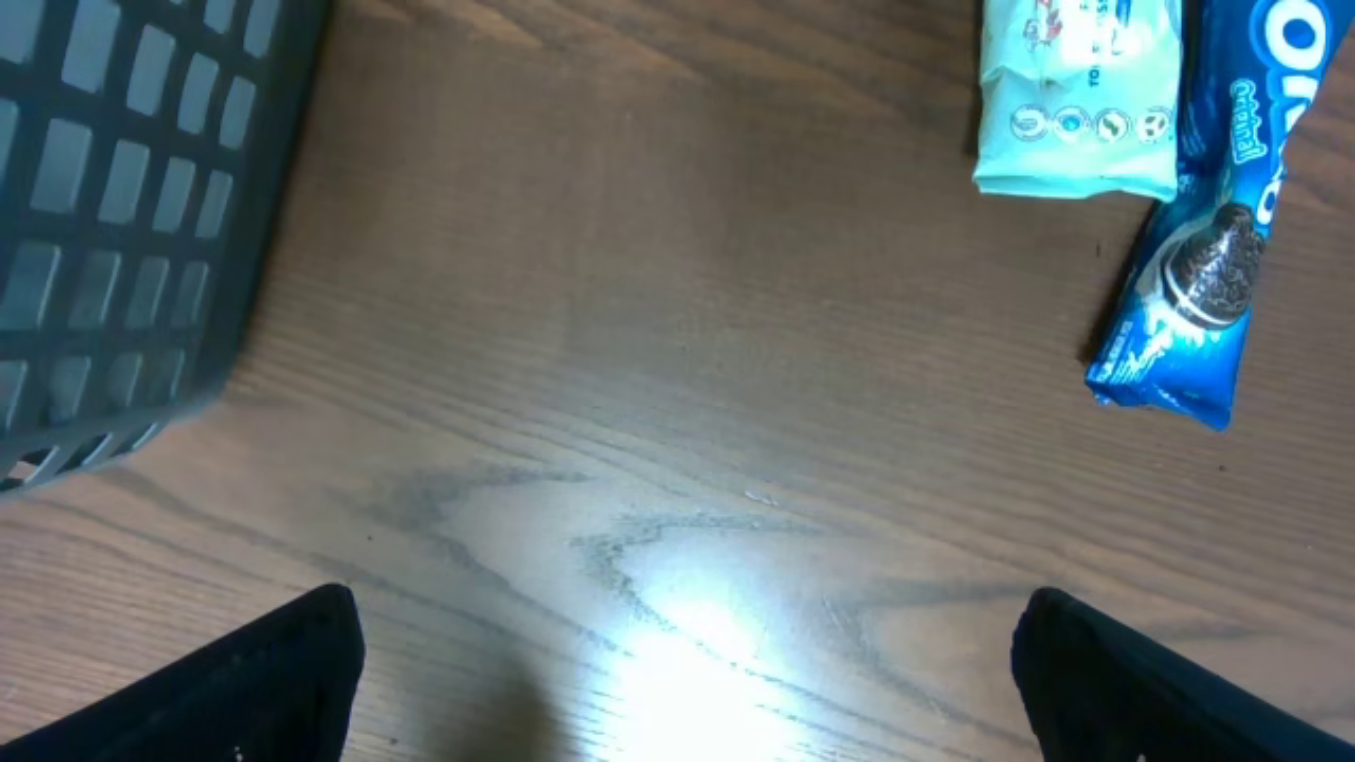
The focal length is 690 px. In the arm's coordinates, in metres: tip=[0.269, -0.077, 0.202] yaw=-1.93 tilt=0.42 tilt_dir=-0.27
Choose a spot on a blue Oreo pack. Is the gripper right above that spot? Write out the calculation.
Blue Oreo pack: pixel (1262, 51)
Where the gripper would land: (696, 440)
Gap right in the image ≈ 0.202 m
Gap up in the image ≈ 0.148 m
Image right, in the arm's axes = (cos(yaw), sin(yaw)) = (cos(-1.93), sin(-1.93)) = (-0.352, -0.936)
Image up, in the arm's axes = (-sin(yaw), cos(yaw)) = (0.936, -0.352)
Move = gap right × image right + gap up × image up = 0.202 × (-0.352, -0.936) + 0.148 × (0.936, -0.352) = (0.067, -0.241) m
Goal = tip + move = (0.269, -0.077) + (0.067, -0.241) = (0.336, -0.318) m
Distance to move = √(0.067² + (-0.241)²) = 0.250 m
Lined up (within 0.02 m)? 0.250 ≥ 0.02, so no
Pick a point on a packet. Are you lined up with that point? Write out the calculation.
Packet: pixel (1080, 77)
Where the gripper would land: (696, 440)
Gap right in the image ≈ 0.144 m
Gap up in the image ≈ 0.145 m
Image right, in the arm's axes = (cos(yaw), sin(yaw)) = (cos(-1.93), sin(-1.93)) = (-0.352, -0.936)
Image up, in the arm's axes = (-sin(yaw), cos(yaw)) = (0.936, -0.352)
Move = gap right × image right + gap up × image up = 0.144 × (-0.352, -0.936) + 0.145 × (0.936, -0.352) = (0.085, -0.186) m
Goal = tip + move = (0.269, -0.077) + (0.085, -0.186) = (0.354, -0.263) m
Distance to move = √(0.085² + (-0.186)²) = 0.205 m
Lined up (within 0.02 m)? 0.205 ≥ 0.02, so no
